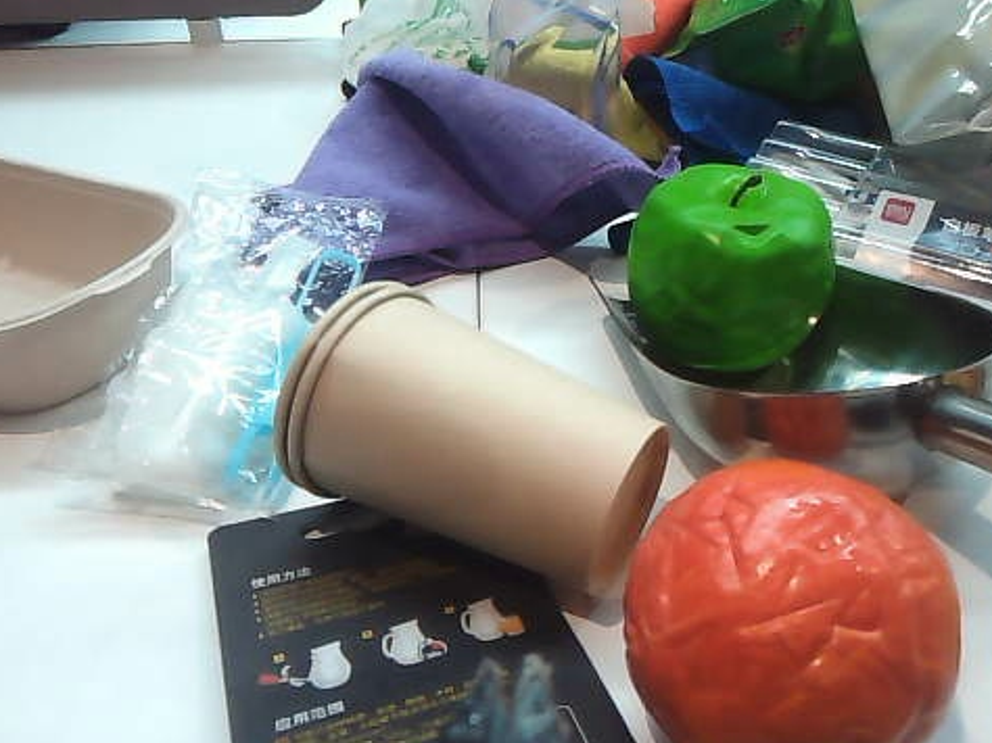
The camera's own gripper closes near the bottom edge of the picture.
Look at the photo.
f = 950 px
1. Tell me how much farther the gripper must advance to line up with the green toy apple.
Approx. 239 millimetres.
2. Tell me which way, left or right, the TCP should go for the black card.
Left, no doubt.
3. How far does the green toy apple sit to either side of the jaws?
Around 52 millimetres to the right.
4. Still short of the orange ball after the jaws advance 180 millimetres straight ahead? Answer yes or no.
no
